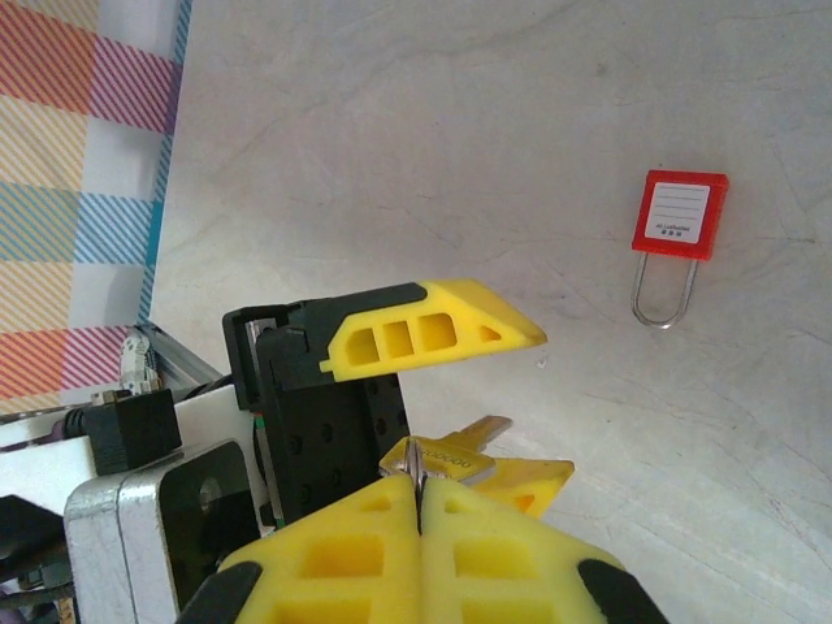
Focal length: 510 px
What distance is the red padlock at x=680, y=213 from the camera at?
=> 0.272m.
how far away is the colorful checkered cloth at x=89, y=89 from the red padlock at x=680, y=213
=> 0.617m.
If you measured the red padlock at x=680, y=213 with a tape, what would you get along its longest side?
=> 0.089m.
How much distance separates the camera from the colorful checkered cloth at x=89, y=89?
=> 0.567m.
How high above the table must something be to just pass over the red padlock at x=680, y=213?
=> 0.020m.
